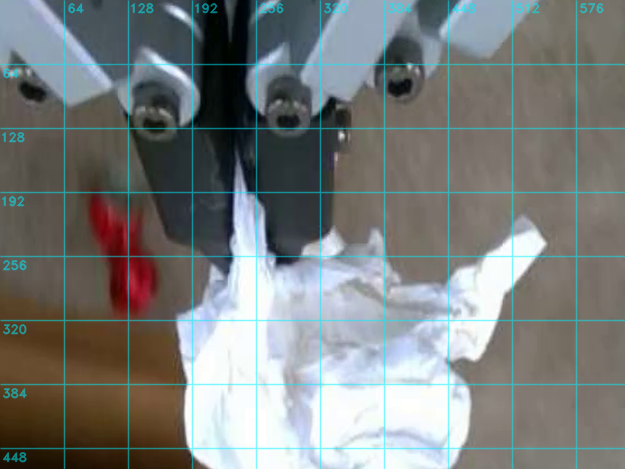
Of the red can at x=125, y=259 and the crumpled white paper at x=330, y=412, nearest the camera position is the crumpled white paper.
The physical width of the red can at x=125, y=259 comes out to 5 cm.
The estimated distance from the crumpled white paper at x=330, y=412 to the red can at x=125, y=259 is 50 cm.
